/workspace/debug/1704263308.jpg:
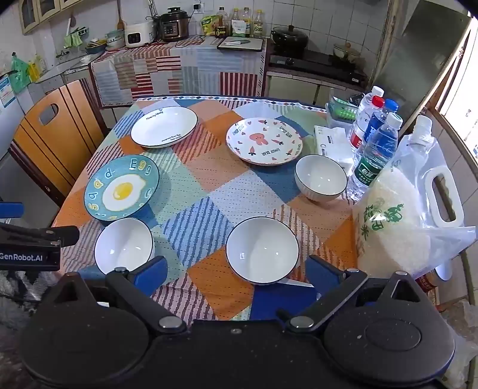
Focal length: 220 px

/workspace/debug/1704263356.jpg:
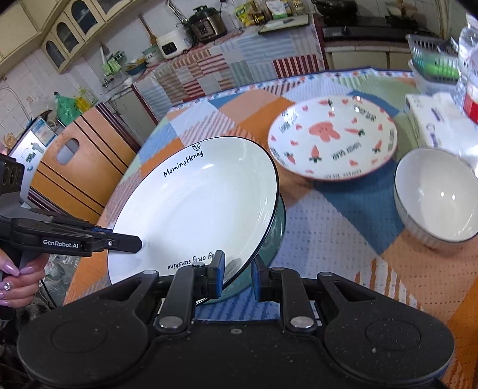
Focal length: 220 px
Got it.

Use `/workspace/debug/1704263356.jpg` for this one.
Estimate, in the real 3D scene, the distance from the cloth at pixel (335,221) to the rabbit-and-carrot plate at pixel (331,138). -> 14.4 cm or so.
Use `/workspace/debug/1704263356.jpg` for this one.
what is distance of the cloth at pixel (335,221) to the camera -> 24.7 cm, roughly.
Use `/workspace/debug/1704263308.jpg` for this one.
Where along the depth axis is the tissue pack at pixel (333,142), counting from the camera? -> It's 51.8 cm away.
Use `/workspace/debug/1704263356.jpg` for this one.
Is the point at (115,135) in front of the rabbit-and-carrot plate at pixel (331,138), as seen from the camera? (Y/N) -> N
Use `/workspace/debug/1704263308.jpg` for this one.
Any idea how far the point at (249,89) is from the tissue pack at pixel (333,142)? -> It comes to 107.4 cm.
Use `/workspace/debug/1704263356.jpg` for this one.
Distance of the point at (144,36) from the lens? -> About 137.0 cm from the camera.
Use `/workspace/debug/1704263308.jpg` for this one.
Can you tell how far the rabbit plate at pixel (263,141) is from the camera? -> The rabbit plate at pixel (263,141) sits about 58.2 cm away.
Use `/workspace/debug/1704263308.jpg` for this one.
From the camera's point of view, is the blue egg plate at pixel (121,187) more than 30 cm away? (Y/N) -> Y
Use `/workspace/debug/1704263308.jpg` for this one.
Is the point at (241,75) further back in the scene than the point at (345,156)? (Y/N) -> Y
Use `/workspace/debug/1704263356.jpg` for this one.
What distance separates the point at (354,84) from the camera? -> Looks like 38.1 cm.
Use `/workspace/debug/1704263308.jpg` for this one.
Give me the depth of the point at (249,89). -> Looks like 137.1 cm.
